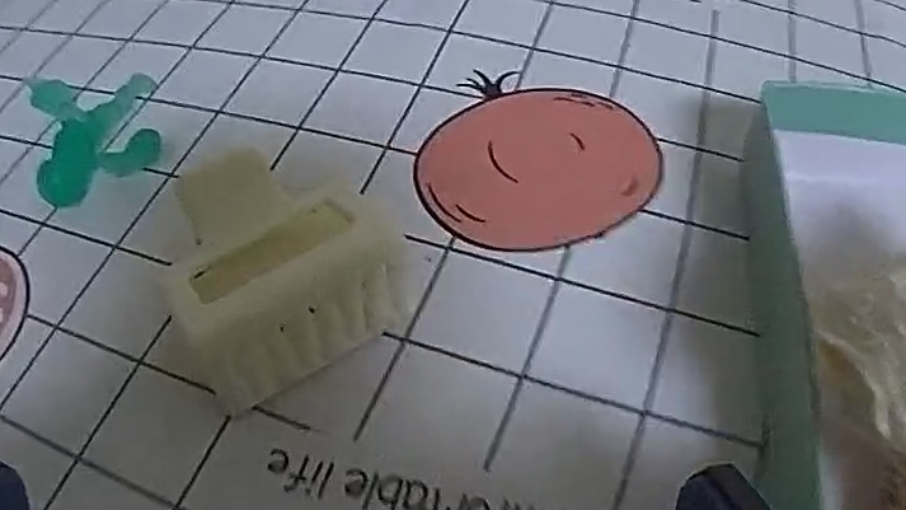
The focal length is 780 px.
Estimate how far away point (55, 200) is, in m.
0.226
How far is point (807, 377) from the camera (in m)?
0.129
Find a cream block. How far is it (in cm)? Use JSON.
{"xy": [287, 282], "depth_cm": 16.1}
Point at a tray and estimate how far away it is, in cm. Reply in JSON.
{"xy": [789, 282], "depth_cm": 14.7}
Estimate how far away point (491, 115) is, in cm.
22.9
